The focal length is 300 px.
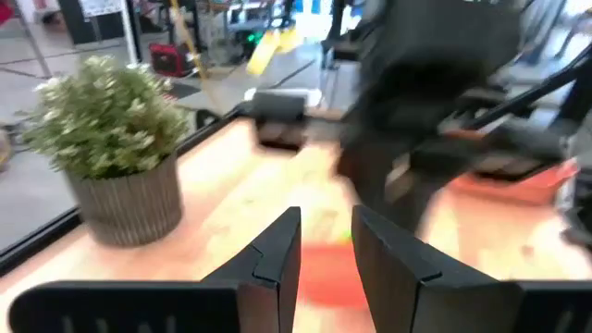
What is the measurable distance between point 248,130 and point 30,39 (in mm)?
5963

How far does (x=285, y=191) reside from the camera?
0.539 metres

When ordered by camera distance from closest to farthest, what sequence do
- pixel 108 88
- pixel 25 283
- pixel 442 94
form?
pixel 442 94
pixel 108 88
pixel 25 283

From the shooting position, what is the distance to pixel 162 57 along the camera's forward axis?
395.8 centimetres

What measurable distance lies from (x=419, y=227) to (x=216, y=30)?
5159 mm

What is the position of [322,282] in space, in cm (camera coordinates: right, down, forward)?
(3.0, 14.2, 37.5)

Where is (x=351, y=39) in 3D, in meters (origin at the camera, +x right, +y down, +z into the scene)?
(0.196, -0.483, 1.108)

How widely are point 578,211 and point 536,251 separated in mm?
214

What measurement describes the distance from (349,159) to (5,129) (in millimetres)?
3200

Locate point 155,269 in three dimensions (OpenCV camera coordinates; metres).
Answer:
(-0.180, 0.127, 0.375)

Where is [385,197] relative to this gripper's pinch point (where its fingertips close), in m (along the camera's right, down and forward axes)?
(0.038, -0.004, 0.056)

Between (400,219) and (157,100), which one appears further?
(157,100)

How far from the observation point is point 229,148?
0.664 m

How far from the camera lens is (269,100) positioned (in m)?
0.164

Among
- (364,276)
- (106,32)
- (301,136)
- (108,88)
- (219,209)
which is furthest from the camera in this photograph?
(106,32)

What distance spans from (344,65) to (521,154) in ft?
3.393

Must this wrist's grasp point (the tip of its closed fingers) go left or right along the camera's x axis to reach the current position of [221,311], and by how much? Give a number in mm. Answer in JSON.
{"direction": "left", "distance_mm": 19}

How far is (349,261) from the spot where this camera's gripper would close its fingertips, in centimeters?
32.3

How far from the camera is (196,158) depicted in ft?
2.030

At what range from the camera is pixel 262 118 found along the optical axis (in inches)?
6.57

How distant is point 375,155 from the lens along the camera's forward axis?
0.537ft

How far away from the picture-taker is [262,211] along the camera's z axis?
1.605 feet

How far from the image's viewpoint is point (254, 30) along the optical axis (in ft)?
15.946

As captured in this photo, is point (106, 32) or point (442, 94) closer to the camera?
point (442, 94)

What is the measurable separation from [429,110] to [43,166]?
8.642 feet

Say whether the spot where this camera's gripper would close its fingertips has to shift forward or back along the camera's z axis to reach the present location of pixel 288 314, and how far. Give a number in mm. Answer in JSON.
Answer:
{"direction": "back", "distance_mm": 33}

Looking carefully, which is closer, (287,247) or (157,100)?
(287,247)
